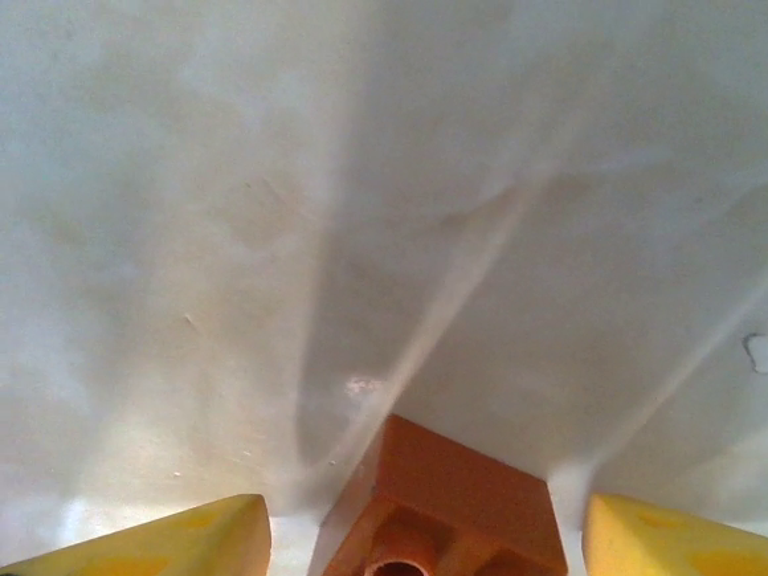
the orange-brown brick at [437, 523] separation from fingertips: 1.9 centimeters
